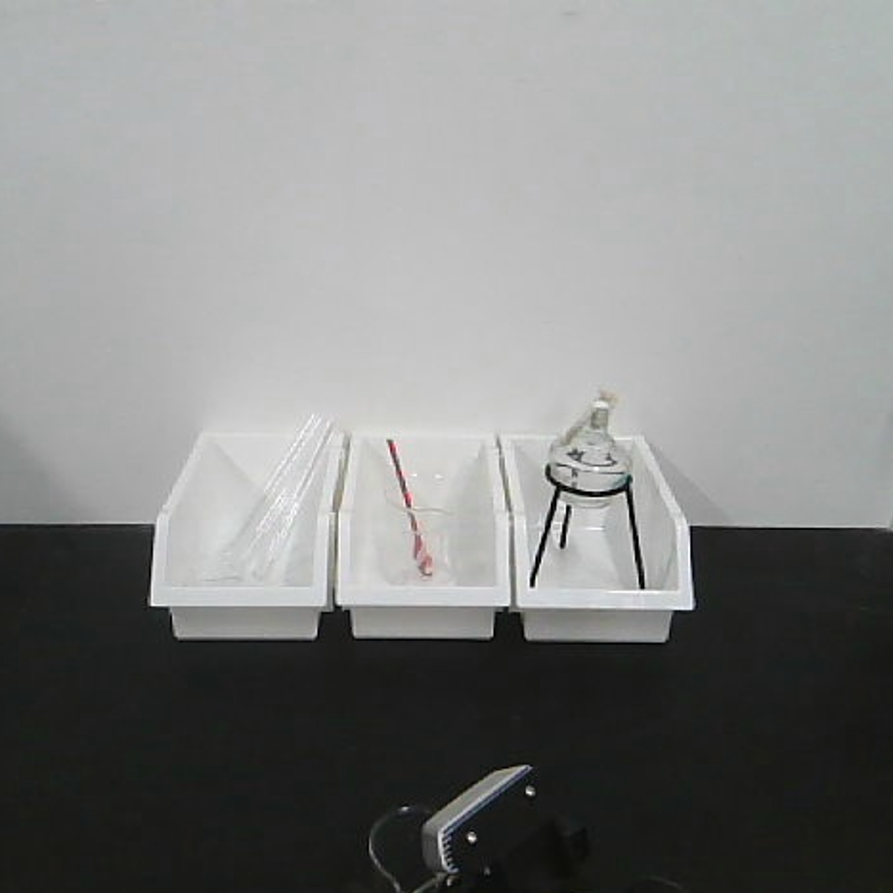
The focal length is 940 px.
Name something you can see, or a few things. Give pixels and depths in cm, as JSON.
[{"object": "clear glass tubes", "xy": [285, 503], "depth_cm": 99.6}, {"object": "small beaker in bin", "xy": [402, 565], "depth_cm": 96.7}, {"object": "red striped stirring rod", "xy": [425, 561], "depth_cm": 95.9}]
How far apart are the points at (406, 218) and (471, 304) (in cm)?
10.8
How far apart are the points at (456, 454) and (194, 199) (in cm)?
36.9
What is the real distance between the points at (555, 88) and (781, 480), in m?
0.489
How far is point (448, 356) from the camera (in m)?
0.976
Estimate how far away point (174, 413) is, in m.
1.001
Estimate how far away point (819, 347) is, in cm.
97.8
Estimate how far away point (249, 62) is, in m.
0.863
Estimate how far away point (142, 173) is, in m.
0.909
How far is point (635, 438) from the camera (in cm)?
100.1
